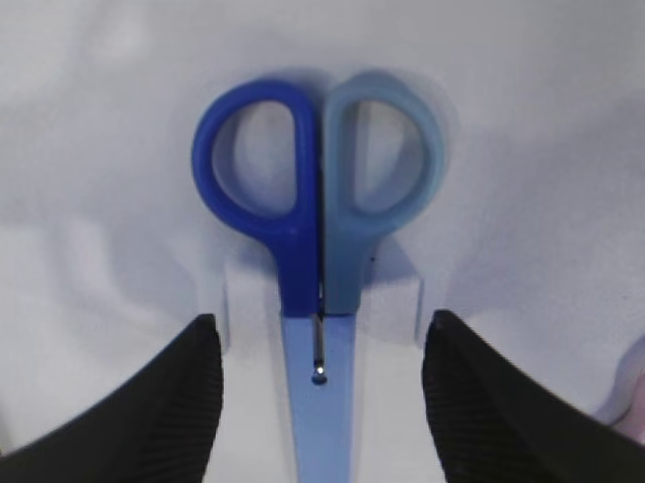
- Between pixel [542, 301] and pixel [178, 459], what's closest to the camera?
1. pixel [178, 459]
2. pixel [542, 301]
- 1
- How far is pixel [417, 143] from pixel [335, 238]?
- 1.1 in.
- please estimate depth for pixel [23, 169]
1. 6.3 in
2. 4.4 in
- 2
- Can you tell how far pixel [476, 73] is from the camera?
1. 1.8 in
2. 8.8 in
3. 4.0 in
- 3
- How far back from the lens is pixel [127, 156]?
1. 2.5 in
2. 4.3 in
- 2
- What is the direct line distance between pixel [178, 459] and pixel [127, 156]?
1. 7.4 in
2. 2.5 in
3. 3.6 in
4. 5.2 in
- 2
